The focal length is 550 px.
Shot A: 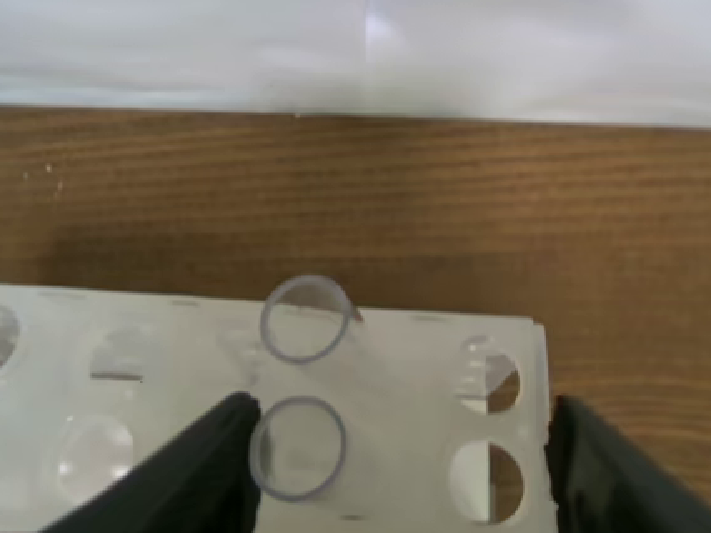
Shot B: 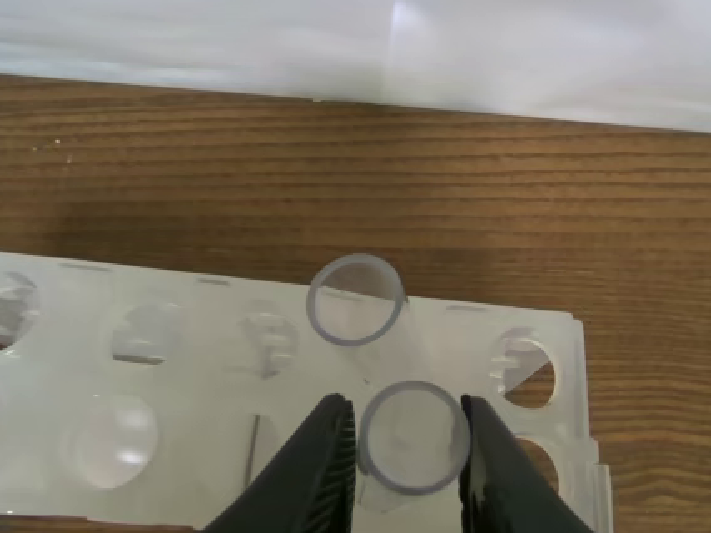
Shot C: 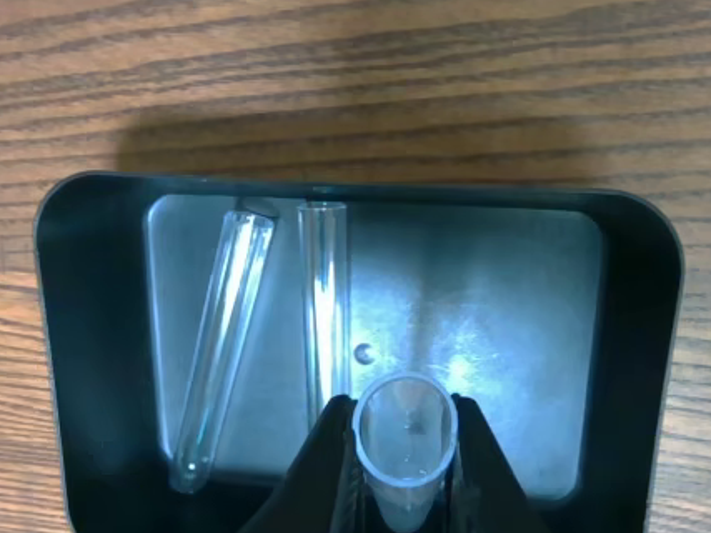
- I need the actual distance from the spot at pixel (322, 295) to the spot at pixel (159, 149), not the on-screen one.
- approximately 7.8 centimeters
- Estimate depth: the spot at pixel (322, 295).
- approximately 19.9 centimeters
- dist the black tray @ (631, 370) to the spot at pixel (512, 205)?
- approximately 6.4 centimeters
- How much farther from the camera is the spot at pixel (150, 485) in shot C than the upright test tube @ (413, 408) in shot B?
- 12.8 centimeters
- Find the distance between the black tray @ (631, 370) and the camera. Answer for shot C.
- approximately 16.1 centimeters
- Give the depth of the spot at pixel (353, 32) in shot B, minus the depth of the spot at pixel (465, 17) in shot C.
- 6.8 centimeters
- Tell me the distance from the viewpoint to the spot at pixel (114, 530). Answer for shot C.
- approximately 19.3 centimeters
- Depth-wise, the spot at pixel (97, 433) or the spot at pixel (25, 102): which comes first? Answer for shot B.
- the spot at pixel (97, 433)
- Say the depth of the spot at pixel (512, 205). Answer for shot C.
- approximately 18.0 centimeters
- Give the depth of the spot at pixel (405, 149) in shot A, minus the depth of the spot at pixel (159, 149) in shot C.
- 7.6 centimeters
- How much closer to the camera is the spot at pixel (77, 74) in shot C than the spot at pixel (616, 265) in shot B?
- 3.9 centimeters
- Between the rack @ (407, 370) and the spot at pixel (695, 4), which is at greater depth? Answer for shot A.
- the spot at pixel (695, 4)
